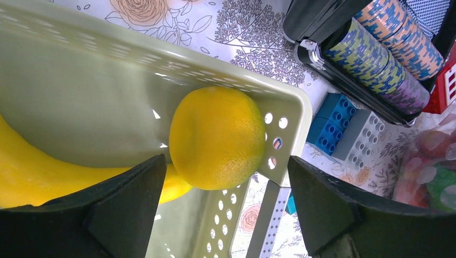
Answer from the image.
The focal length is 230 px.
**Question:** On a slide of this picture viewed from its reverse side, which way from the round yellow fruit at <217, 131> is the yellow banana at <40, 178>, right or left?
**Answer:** Right

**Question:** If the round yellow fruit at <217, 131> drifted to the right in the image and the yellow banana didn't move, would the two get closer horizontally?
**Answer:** No

